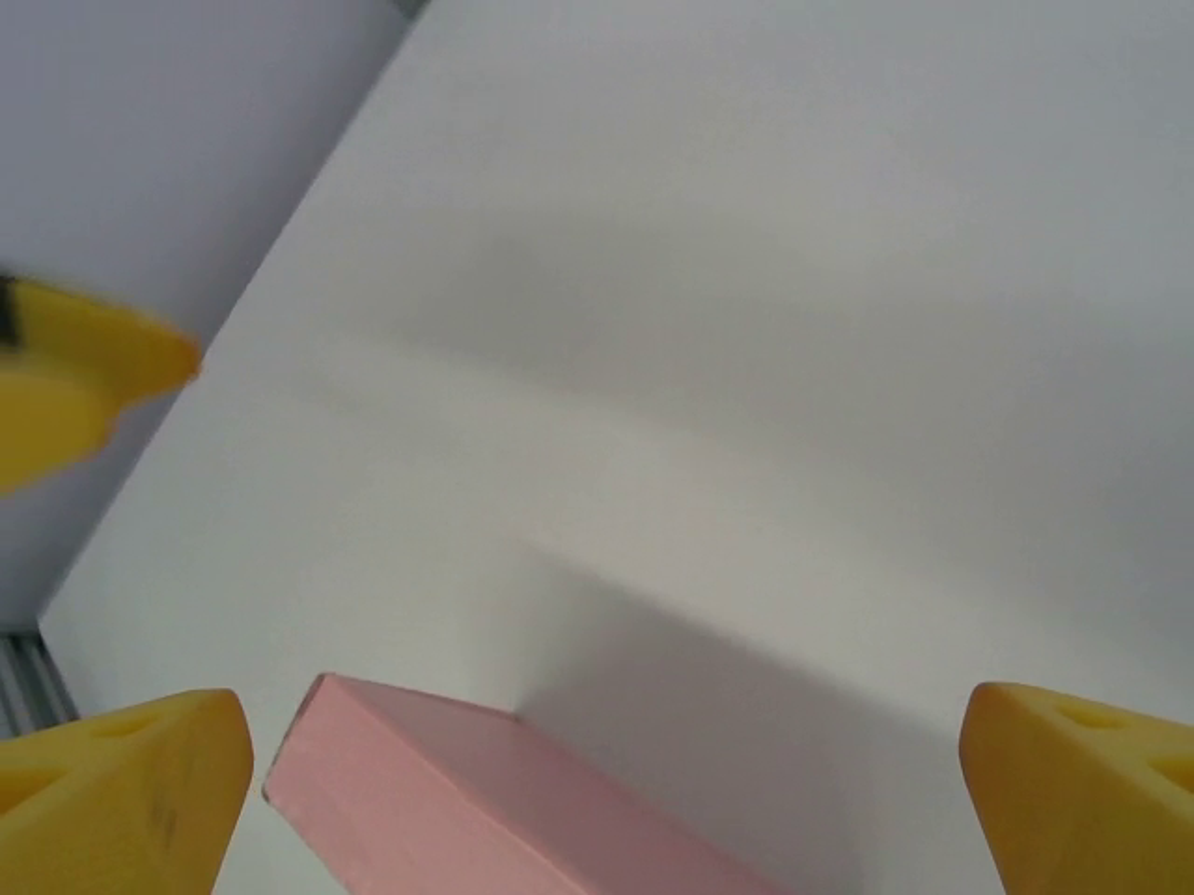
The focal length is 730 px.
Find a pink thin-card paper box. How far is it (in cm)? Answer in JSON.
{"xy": [416, 791], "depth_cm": 19.1}
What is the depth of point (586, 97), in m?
0.49
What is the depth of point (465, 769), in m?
0.20
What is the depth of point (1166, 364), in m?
0.23
